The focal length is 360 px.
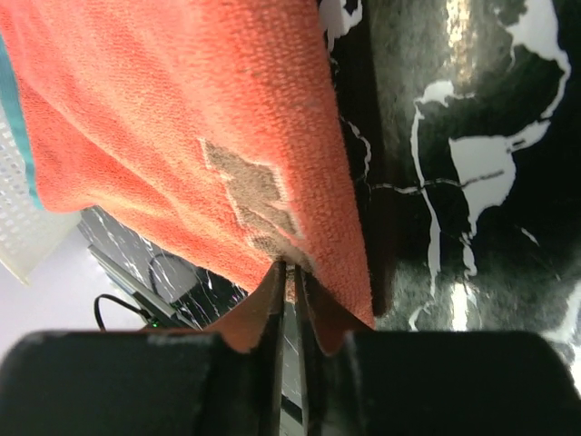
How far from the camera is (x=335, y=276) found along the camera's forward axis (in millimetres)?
116

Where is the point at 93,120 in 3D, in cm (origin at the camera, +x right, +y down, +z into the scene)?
(-9.5, -4.8, 16.8)

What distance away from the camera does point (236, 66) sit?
0.086m

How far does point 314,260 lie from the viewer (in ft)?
0.374

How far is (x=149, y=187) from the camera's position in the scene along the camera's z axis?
0.177m

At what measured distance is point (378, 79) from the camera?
0.083 metres

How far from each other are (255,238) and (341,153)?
5.3cm

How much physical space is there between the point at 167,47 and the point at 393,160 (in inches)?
2.93

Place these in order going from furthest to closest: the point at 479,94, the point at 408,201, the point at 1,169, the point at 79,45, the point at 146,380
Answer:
the point at 1,169
the point at 79,45
the point at 408,201
the point at 479,94
the point at 146,380

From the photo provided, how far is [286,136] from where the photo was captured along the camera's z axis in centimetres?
9.2

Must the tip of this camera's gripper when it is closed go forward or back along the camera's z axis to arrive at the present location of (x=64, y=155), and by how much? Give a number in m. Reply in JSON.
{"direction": "forward", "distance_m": 0.060}

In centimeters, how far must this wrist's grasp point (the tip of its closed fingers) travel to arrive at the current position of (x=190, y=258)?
7.1

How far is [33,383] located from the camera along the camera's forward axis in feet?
0.102

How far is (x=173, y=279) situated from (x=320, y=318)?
0.294m

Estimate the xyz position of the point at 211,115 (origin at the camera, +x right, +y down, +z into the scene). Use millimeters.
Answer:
(-24, -31, 103)

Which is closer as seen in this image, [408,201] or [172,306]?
[408,201]

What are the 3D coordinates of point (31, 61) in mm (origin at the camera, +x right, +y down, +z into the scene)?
(-138, -84, 185)

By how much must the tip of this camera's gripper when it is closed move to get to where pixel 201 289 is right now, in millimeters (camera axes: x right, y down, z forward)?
(-77, 38, 151)

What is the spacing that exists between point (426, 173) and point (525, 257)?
30 mm

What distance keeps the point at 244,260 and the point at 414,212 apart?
0.286 ft

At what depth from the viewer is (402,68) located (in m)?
0.077

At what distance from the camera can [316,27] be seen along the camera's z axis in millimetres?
82

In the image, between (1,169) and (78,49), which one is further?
(1,169)

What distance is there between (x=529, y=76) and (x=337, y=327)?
62mm

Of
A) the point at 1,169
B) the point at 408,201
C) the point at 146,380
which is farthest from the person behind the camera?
the point at 1,169

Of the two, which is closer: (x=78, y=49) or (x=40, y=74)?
(x=78, y=49)

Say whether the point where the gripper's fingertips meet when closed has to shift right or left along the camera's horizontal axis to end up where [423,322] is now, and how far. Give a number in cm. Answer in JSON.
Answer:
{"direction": "right", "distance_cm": 4.7}
